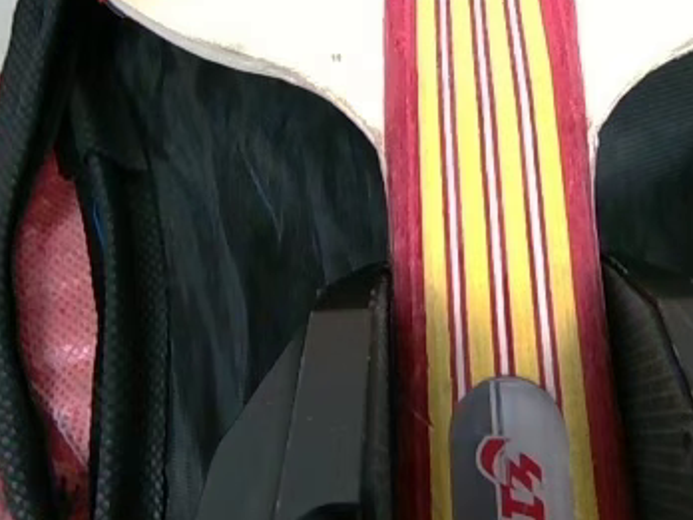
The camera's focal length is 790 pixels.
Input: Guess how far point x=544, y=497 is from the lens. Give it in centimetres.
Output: 7.5
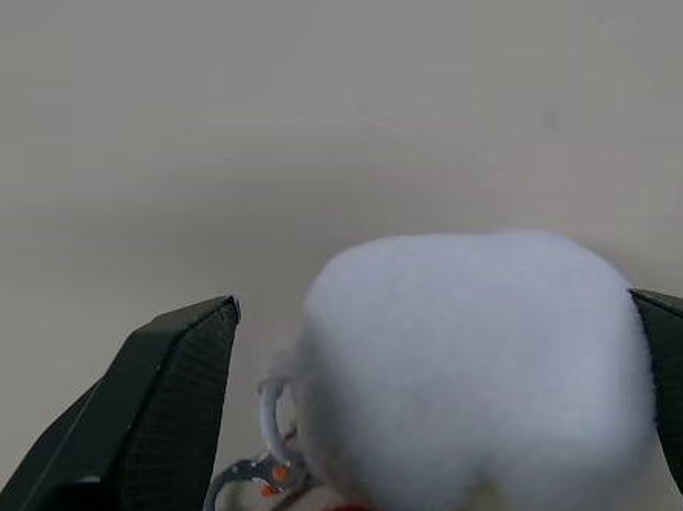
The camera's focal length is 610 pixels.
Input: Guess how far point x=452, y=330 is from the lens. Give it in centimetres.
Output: 9.2
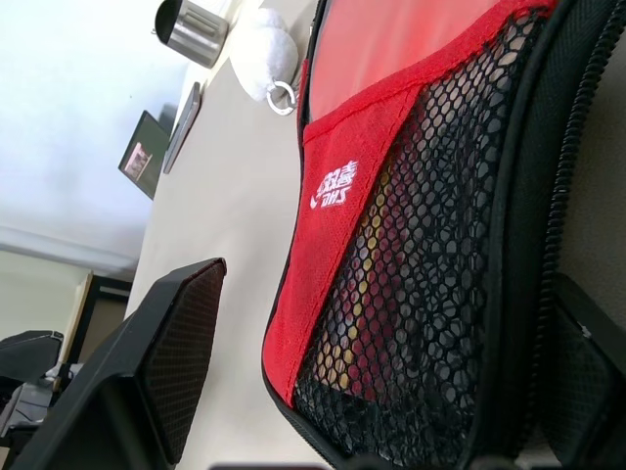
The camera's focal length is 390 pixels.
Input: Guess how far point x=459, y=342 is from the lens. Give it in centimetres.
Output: 7.7
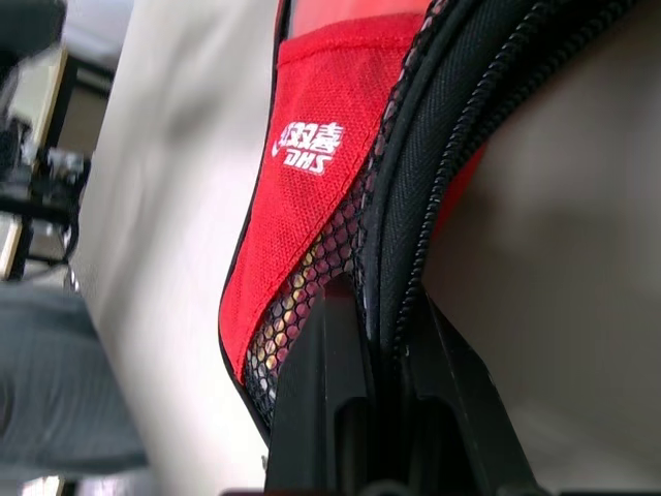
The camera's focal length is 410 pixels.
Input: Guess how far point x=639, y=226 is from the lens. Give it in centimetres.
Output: 7.6
